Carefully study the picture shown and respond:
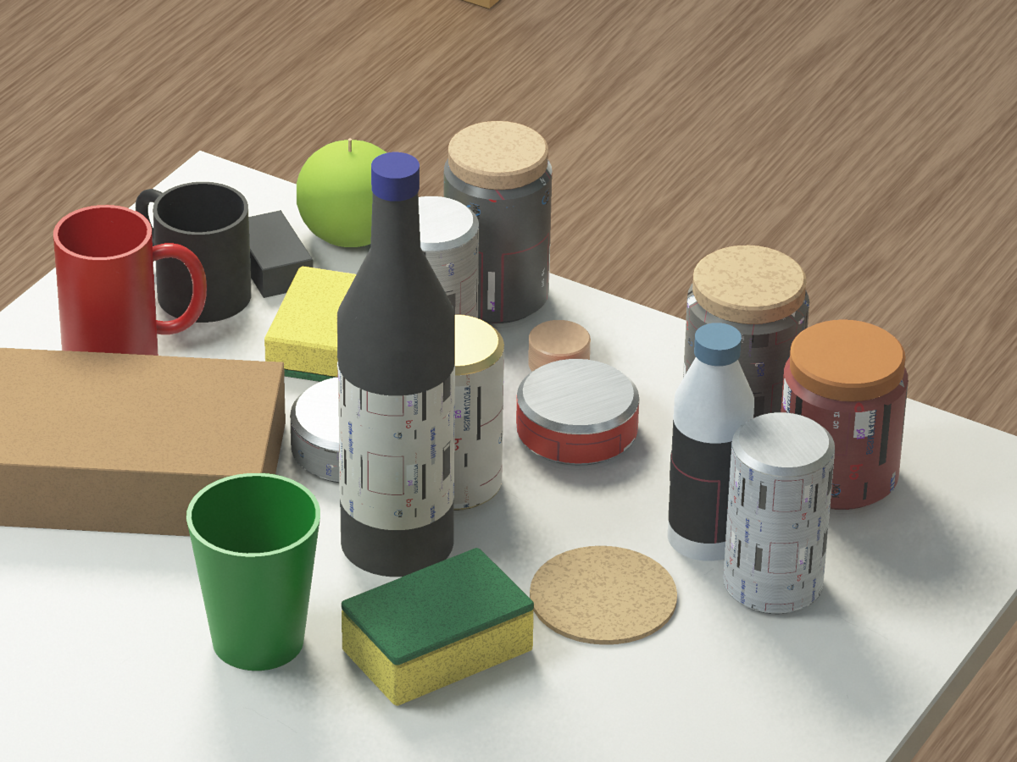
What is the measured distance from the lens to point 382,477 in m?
2.368

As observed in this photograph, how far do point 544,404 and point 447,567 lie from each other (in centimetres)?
19.6

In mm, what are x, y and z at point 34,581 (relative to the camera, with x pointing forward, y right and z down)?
(2408, -313, 132)

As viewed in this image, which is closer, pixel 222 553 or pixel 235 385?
pixel 222 553

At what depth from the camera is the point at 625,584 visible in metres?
2.407

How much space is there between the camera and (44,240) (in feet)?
12.720

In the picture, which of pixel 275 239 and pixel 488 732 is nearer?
pixel 488 732

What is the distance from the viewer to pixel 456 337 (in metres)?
2.427

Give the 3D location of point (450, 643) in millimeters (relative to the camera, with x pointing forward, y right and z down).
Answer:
(2308, -37, 167)

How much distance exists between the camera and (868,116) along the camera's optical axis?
409.8 cm

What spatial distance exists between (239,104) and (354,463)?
5.826 ft

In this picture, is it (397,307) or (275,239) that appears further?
(275,239)

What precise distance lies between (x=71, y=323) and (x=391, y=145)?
4.950ft

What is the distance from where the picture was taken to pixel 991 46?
4222 mm

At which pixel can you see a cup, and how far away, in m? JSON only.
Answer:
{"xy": [255, 565], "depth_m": 2.272}

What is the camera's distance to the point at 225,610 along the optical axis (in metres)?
2.307

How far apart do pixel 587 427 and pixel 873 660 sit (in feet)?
0.896

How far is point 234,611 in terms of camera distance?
230.3 centimetres
